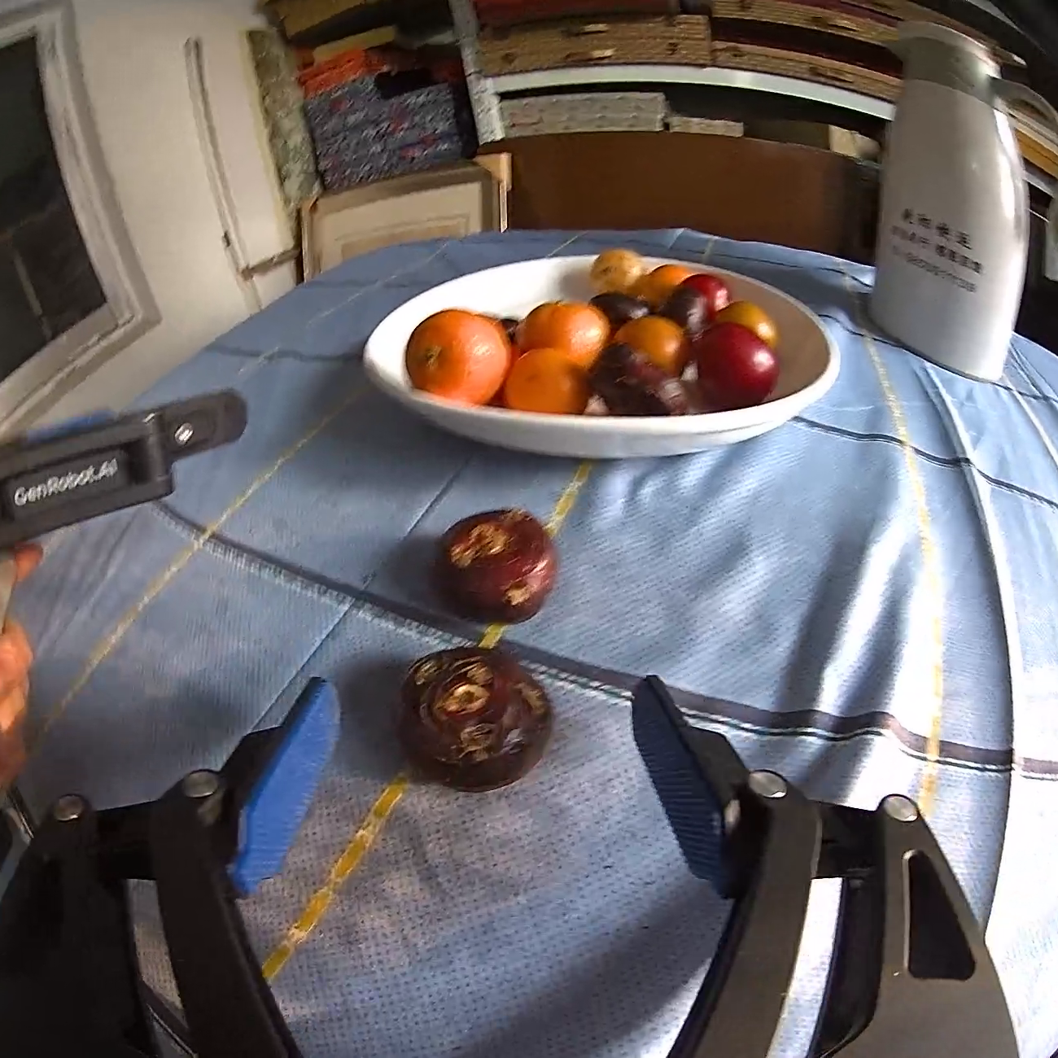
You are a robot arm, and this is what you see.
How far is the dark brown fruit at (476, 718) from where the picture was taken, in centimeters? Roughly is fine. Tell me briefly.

The z-distance from the camera to the dark brown fruit at (476, 718) is 12 cm.

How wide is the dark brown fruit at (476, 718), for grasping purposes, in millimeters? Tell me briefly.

Measured across, the dark brown fruit at (476, 718) comes to 38 mm.

